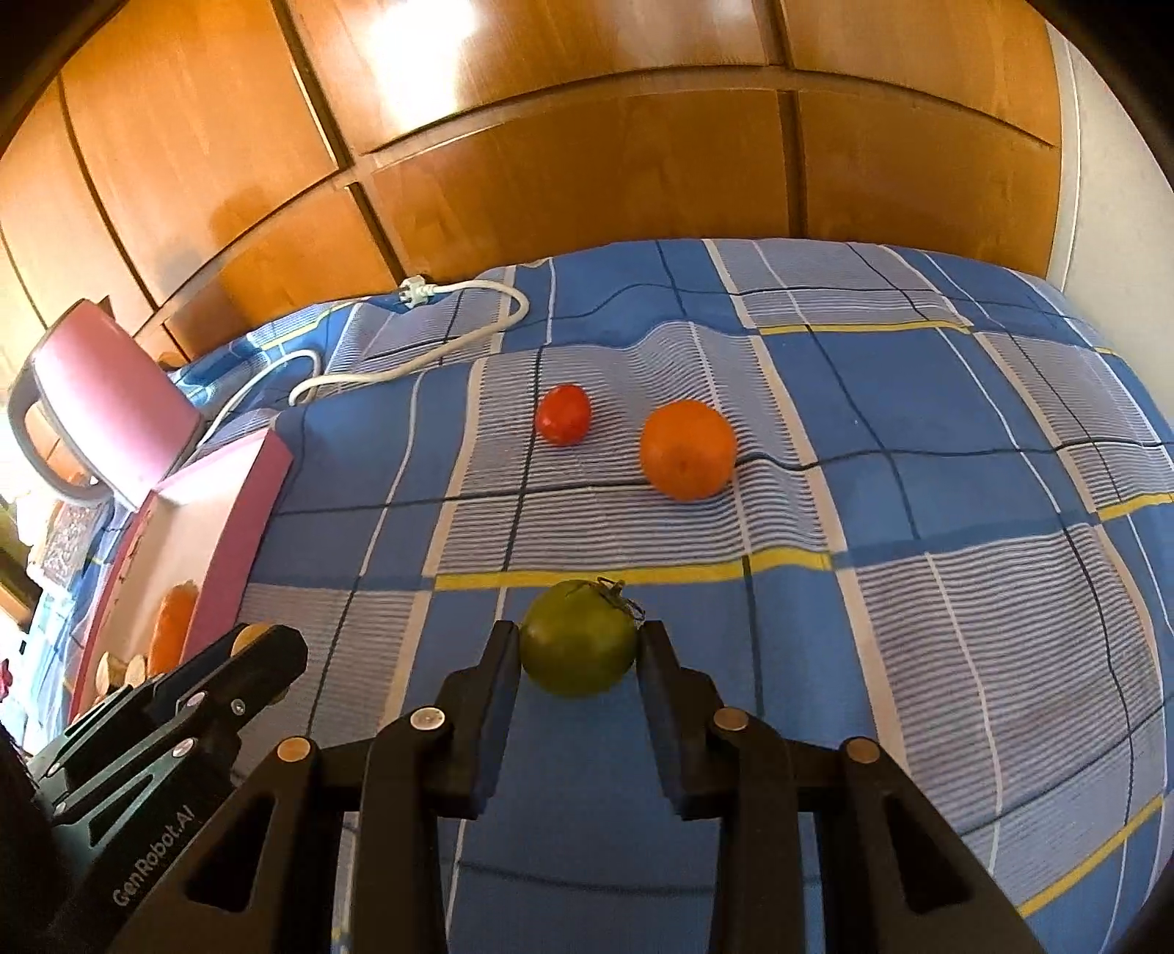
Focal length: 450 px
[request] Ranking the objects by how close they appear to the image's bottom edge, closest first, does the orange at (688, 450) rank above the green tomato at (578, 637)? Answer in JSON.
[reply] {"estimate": "no"}
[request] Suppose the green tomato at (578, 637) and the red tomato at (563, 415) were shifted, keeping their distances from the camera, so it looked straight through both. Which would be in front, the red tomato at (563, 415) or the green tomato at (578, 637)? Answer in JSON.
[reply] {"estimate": "the green tomato"}
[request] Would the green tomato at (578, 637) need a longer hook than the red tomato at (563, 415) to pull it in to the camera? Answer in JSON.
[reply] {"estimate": "no"}
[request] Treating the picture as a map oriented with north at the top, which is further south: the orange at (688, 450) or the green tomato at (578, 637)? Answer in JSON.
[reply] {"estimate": "the green tomato"}
